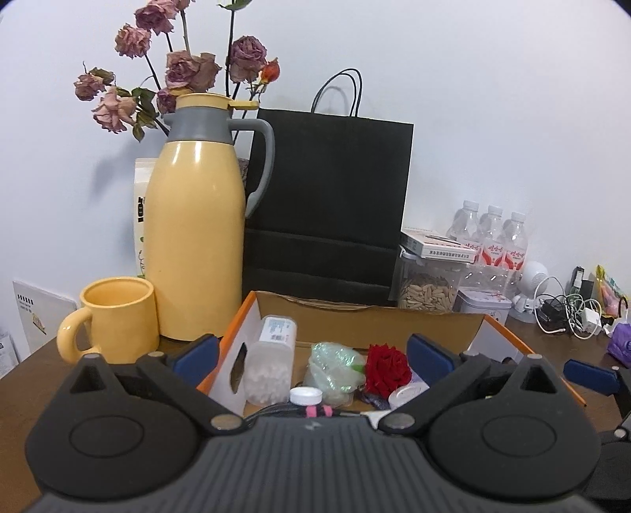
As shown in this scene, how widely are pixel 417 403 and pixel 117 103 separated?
1.541ft

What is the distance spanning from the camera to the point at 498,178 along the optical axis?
52.0 centimetres

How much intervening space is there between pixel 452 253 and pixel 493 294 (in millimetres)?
171

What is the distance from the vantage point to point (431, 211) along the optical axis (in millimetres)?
551

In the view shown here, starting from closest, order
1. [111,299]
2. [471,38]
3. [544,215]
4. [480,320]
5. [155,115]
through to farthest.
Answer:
[111,299] → [480,320] → [155,115] → [471,38] → [544,215]

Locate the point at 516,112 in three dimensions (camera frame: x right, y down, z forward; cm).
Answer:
(45.2, -33.6, 47.5)

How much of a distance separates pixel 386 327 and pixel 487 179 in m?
0.405

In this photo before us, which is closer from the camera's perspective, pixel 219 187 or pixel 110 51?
pixel 219 187

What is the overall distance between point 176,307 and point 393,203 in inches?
13.46

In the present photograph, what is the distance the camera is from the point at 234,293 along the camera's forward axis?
38.3 cm

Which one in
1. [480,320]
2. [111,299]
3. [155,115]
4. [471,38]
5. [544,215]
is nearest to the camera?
[111,299]

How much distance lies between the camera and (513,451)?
1.60 inches

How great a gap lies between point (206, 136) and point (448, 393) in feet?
1.146

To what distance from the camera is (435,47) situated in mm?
453

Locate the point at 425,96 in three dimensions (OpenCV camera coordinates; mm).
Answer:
(223, -331, 488)

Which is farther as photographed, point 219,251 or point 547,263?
point 547,263

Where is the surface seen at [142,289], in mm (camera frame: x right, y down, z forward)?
(-213, 33, 321)

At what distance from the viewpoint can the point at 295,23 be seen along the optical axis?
455 mm

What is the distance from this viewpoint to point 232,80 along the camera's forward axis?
34.8 cm

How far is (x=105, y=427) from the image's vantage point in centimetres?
4.6

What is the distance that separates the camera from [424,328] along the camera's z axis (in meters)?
0.368

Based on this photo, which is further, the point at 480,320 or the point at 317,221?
the point at 317,221

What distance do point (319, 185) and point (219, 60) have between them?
361mm
